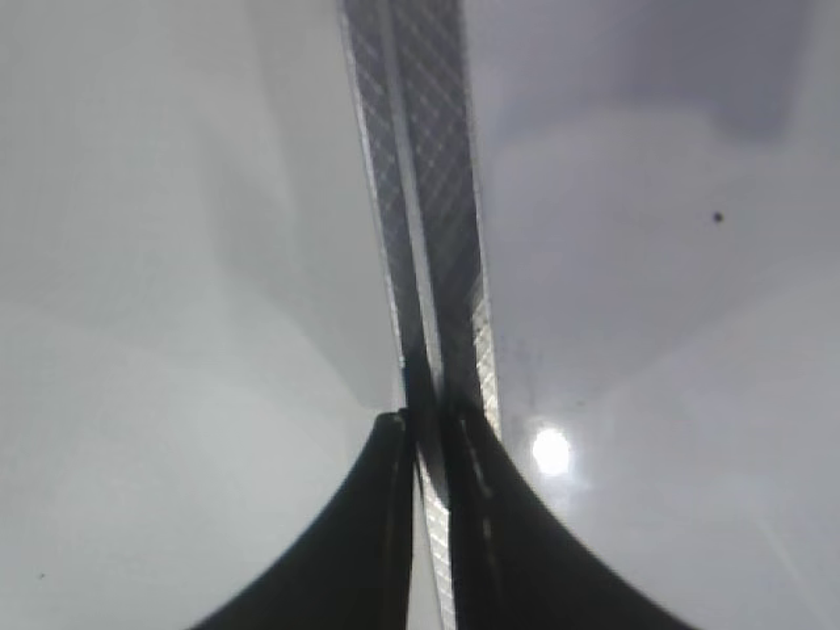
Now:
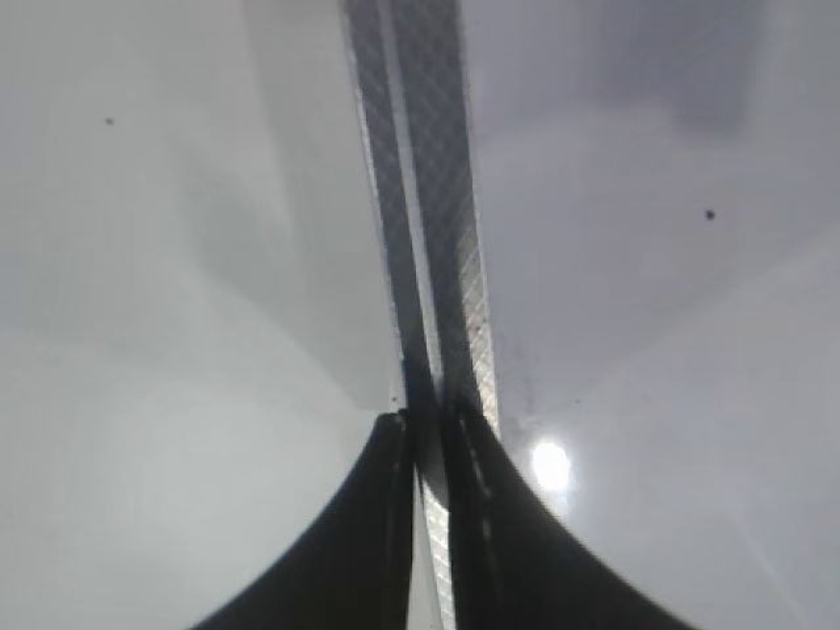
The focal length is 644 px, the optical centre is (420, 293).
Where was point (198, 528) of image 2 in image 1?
[252, 450]
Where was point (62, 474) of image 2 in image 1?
[114, 383]
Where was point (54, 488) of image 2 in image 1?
[104, 398]
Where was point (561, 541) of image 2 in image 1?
on the gripper
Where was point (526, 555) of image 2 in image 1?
on the gripper
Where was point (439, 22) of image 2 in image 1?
moved
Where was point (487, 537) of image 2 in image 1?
on the gripper
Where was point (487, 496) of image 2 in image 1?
on the gripper
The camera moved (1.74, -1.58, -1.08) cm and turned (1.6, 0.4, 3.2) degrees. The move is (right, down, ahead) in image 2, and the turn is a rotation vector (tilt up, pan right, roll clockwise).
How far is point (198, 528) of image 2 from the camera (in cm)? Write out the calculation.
In image 1: (252, 450)
Lens distortion: small
With the camera's turn undone = (252, 450) rotated by (-1.6, -0.4, -3.2) degrees = (256, 479)
Disparity in x = 256 - 198 = 58 px
Pixels from centre = 256 - 420 = -164 px
Depth = (focal length · move right - pixels from centre · move ahead) / disparity = (644 · 1.74 - (-164) · (-1.08)) / 58 = (1120.56 - 177.12) / 58 = 943.44 / 58 = 16.3 cm
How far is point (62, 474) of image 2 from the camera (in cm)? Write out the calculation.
In image 1: (114, 383)
Lens distortion: small
With the camera's turn undone = (114, 383) rotated by (-1.6, -0.4, -3.2) degrees = (113, 419)
Disparity in y = 419 - 474 = -55 px
Pixels from centre = 419 - 293 = 126 px
Depth = (focal length · move down - pixels from centre · move ahead) / disparity = (644 · (-1.58) - 126 · (-1.08)) / (-55) = (-1017.52 - (-136.08)) / (-55) = -881.44 / (-55) = 16.0 cm
